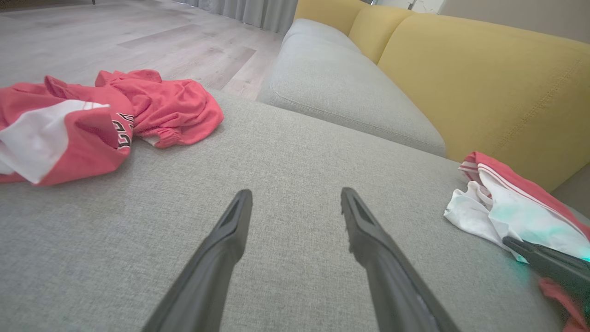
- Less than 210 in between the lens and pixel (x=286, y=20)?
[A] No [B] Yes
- [B]
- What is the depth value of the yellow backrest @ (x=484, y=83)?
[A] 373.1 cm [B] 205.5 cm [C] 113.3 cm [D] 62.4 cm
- [D]
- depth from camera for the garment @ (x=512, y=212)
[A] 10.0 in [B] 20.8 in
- [A]
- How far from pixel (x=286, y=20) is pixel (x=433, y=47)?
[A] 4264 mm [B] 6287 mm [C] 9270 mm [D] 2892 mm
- [D]
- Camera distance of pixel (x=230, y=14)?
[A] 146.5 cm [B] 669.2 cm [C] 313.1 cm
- [C]
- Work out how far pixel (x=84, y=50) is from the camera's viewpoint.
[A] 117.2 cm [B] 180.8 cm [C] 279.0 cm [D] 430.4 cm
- [A]
